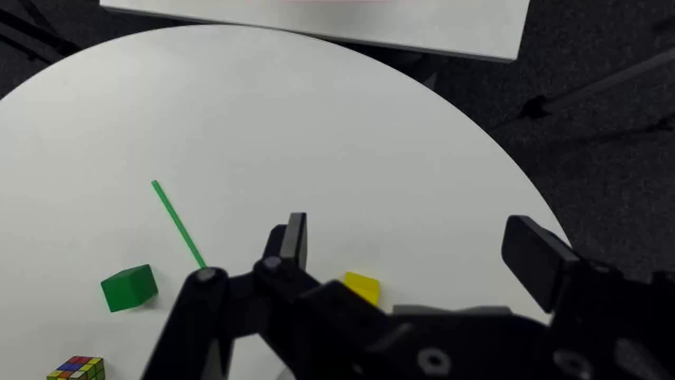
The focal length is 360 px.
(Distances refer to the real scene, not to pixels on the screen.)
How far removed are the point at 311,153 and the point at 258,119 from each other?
0.092 m

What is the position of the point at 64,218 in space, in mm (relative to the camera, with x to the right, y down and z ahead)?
(-431, 47, 581)

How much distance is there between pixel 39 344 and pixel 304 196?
529mm

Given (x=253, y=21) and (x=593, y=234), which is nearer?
(x=253, y=21)

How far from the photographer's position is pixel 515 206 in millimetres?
510

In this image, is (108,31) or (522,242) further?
(108,31)

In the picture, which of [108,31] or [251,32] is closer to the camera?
[251,32]

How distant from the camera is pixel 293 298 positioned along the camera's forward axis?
0.322 feet

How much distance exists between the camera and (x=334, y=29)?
540 mm

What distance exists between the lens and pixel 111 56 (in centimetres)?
53.6

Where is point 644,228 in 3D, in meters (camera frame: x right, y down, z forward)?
(1.047, 0.130, 1.213)

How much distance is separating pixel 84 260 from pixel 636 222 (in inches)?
61.23

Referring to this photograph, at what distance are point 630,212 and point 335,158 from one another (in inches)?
47.79

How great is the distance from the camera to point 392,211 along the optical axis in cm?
52.8

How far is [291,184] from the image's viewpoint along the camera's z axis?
0.537 meters

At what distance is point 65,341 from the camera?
24.05 inches

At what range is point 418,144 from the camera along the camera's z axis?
0.513 metres
